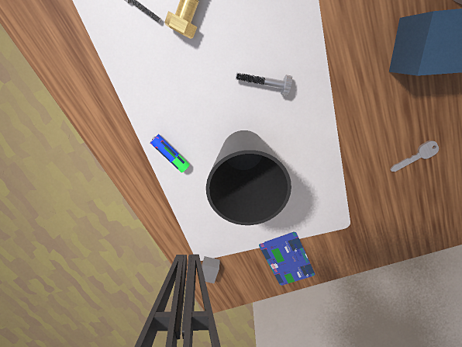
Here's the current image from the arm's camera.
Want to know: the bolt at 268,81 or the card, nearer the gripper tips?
The bolt.
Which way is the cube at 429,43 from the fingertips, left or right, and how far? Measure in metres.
Right by 0.183 m.
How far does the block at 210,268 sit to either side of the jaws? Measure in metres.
Right by 0.006 m.
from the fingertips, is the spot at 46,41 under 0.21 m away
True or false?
False.
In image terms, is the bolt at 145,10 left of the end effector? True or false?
True.
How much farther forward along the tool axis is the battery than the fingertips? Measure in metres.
0.207 m.
